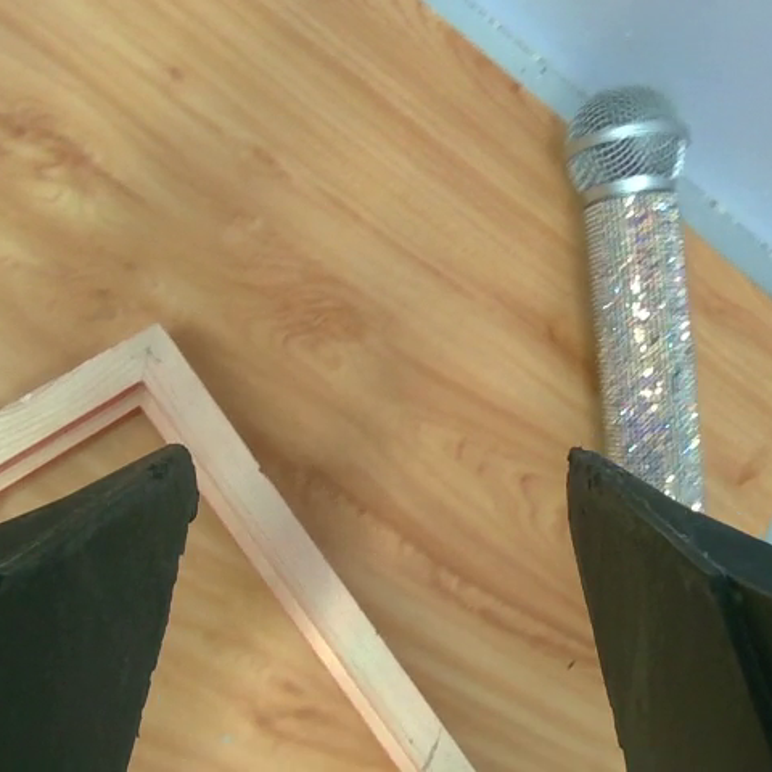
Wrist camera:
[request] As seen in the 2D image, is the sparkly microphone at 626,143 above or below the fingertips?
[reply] Above.
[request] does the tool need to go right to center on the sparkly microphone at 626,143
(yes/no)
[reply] Yes.
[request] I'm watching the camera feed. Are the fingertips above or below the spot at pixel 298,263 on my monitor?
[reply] Below.
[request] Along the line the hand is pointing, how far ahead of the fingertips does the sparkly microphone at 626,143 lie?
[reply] 0.177 m.
